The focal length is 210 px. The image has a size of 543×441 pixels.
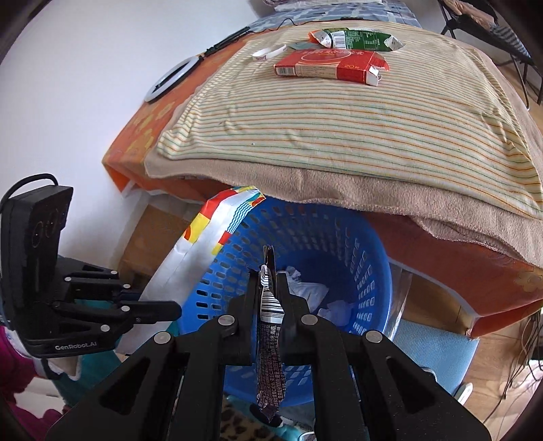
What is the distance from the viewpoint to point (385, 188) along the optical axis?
0.462ft

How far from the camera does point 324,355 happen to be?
0.192 ft

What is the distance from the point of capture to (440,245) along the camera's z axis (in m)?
0.15

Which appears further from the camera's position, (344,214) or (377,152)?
(344,214)

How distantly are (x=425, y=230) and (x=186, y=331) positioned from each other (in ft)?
0.88

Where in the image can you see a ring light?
[169, 77]

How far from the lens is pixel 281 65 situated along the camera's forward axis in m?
0.23

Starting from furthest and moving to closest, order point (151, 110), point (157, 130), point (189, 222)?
1. point (189, 222)
2. point (151, 110)
3. point (157, 130)

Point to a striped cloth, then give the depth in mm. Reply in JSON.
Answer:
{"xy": [339, 119], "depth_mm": 182}

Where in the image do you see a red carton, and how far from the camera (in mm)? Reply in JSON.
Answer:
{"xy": [328, 66], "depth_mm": 197}

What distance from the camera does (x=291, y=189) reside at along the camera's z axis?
18.2cm

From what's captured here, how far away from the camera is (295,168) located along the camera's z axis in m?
0.18

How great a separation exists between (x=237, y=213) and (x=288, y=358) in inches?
4.49

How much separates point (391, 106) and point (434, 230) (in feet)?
0.44

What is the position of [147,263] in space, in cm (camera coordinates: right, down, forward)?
(-44.7, 14.1, 68.3)

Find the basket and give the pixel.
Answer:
(366, 271)

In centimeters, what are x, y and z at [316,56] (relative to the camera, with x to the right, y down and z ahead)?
(6.9, -23.8, 21.6)

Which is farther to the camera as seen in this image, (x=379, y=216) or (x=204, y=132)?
(x=204, y=132)

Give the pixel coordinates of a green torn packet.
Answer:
(355, 38)

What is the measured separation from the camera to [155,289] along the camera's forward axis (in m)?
0.15

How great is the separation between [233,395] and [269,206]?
23.5cm

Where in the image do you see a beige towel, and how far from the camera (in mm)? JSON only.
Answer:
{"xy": [339, 183], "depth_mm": 159}

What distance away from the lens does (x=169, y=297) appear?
157 mm
